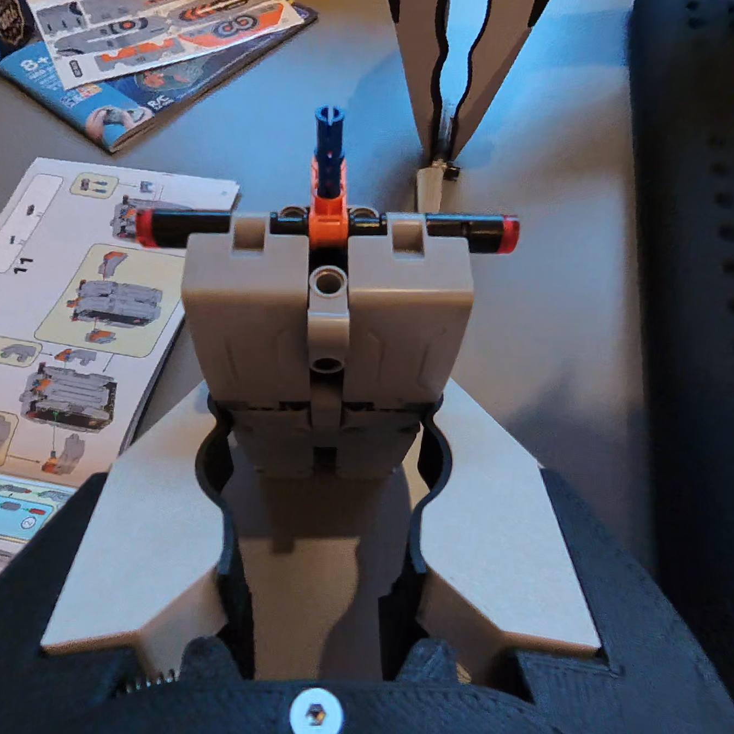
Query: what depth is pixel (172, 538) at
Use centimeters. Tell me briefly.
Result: In camera coordinates, pixel (172, 538) has a depth of 7 cm.
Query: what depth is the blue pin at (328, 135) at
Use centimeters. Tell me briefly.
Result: In camera coordinates, the blue pin at (328, 135) has a depth of 9 cm.
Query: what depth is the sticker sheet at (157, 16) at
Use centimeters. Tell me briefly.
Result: In camera coordinates, the sticker sheet at (157, 16) has a depth of 33 cm.
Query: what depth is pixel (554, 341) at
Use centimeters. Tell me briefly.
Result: In camera coordinates, pixel (554, 341) has a depth of 22 cm.
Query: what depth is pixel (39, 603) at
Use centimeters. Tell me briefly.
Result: In camera coordinates, pixel (39, 603) has a depth of 6 cm.
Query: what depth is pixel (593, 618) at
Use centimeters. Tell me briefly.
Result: In camera coordinates, pixel (593, 618) has a depth of 6 cm.
